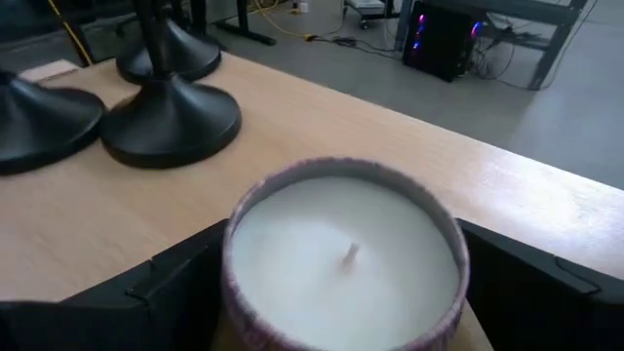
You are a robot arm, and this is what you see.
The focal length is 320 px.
[request] Tell me the end-effector-frame translation to the bases. (Unit: meters) Use signs: + is right and down and forward.
[reply] (-0.080, -0.027, 0.052)
[request] What is the current distance between the fingertips and the white jar candle, in meters?
[reply] 0.028
